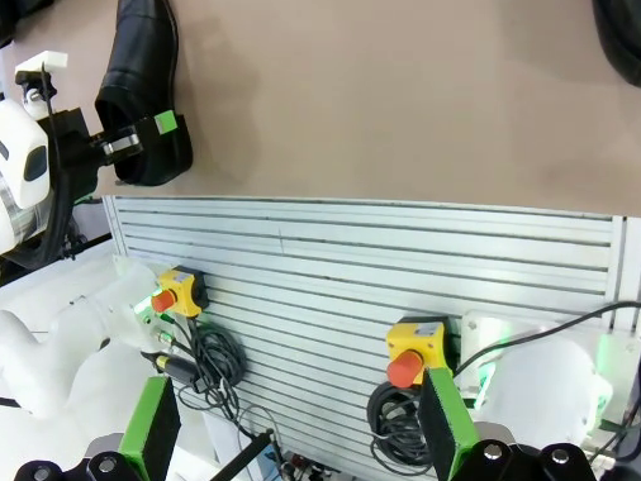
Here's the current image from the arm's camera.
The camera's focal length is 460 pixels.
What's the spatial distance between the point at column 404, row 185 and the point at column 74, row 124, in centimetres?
31.3 centimetres
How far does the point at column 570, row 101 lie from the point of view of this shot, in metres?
0.312 metres
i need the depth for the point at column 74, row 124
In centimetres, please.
37.3 centimetres
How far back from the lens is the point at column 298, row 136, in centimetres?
46.5 centimetres
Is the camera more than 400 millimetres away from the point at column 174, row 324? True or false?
true
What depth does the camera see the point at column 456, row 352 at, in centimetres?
60.2 centimetres
